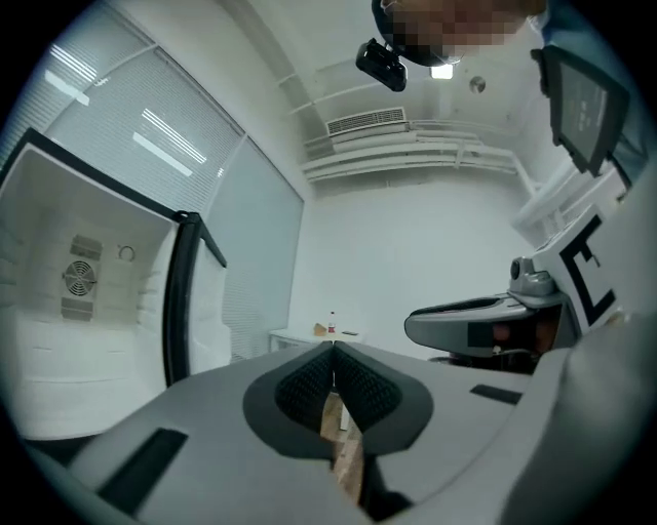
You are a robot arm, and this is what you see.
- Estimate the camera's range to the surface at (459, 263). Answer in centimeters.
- roughly 138.9 centimeters
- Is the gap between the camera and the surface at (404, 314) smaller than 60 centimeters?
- no
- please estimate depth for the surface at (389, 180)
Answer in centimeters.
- roughly 190.2 centimeters
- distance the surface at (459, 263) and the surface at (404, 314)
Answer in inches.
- roughly 31.9 inches
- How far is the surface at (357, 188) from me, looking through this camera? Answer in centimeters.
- roughly 203.6 centimeters
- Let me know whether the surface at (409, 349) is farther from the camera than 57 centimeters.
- yes
